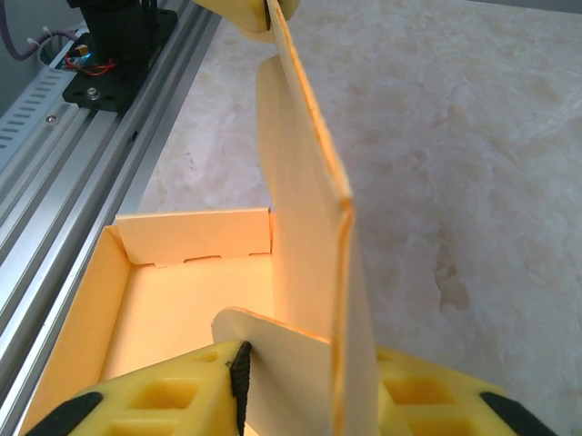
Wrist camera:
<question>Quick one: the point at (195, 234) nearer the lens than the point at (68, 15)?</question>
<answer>yes</answer>
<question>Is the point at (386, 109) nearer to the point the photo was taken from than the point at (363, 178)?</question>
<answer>no</answer>
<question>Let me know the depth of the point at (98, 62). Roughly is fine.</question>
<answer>16 inches, roughly.</answer>
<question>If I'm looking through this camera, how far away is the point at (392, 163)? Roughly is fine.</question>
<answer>Maybe 14 inches.</answer>
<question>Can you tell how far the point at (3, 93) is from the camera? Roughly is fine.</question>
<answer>I'd say 15 inches.</answer>
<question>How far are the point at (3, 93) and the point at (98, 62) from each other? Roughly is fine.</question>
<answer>Around 4 inches.</answer>
